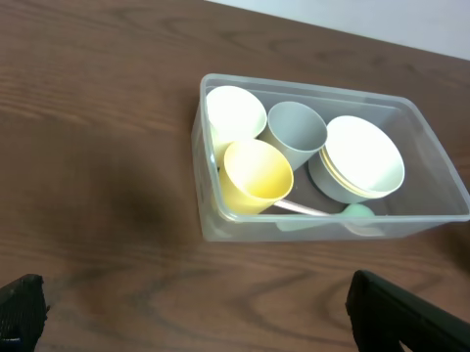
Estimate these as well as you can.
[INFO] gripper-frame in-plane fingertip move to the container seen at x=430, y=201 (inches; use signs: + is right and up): 12, -5
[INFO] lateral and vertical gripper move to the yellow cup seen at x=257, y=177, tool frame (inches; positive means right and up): 3, -4
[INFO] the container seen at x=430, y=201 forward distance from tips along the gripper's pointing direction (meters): 0.27
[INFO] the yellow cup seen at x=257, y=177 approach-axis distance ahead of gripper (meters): 0.26
